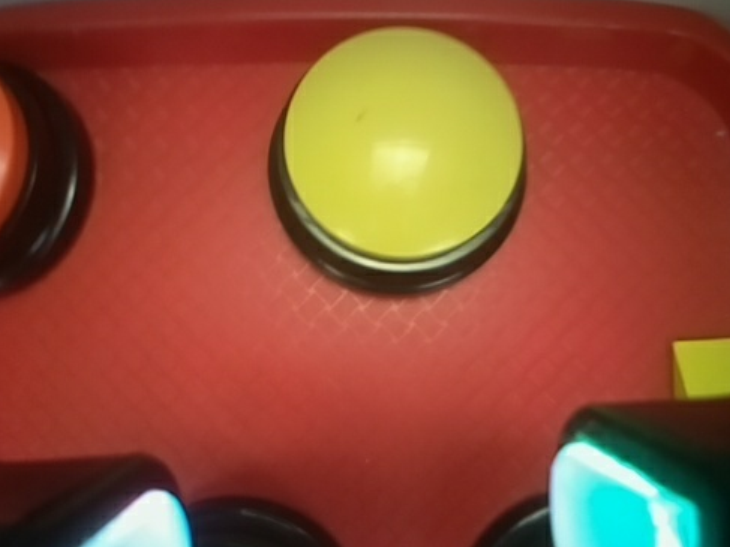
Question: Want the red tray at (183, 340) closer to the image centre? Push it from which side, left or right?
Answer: Left

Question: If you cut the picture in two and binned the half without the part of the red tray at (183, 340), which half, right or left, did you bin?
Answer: Right

